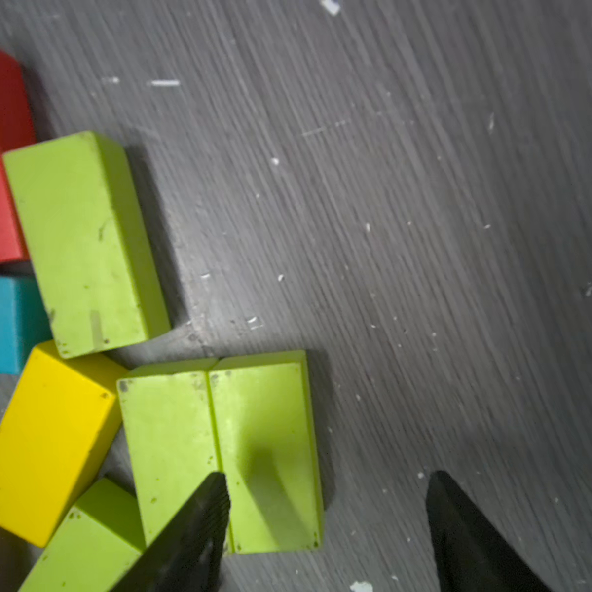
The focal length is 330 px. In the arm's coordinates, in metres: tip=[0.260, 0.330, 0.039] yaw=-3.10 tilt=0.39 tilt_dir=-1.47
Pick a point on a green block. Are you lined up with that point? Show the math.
Green block: at (265, 451)
Spot straight below the gripper: (338, 446)
Error right in the image: about -0.023 m
Error up in the image: about 0.004 m
Image right, in the arm's axes = (cos(yaw), sin(yaw)) = (cos(-3.10), sin(-3.10)) = (-0.999, -0.042)
Image up, in the arm's axes = (-sin(yaw), cos(yaw)) = (0.042, -0.999)
Move = error right * image right + error up * image up = -0.023 * (-0.999, -0.042) + 0.004 * (0.042, -0.999) = (0.023, -0.003) m
Target = tip + move = (0.260, 0.330) + (0.023, -0.003) = (0.283, 0.327) m
Length of the move = sqrt(0.023^2 + (-0.003)^2) = 0.023 m
Lined up (within 0.02 m)? 0.023 >= 0.02, so no
